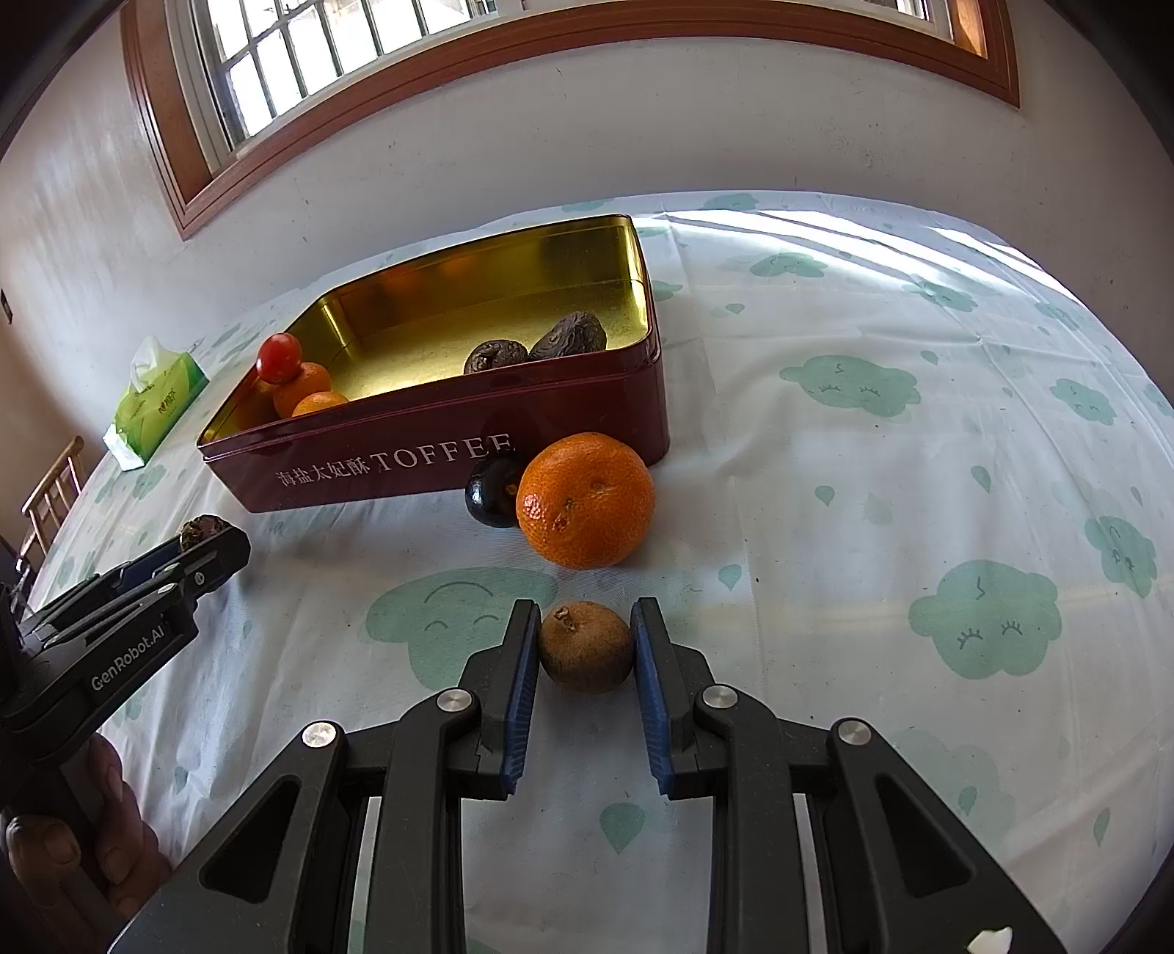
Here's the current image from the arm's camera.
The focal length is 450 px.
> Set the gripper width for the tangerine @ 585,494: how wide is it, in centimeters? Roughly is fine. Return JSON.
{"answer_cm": 4}
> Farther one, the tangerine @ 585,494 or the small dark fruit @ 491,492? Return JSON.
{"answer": "small dark fruit"}
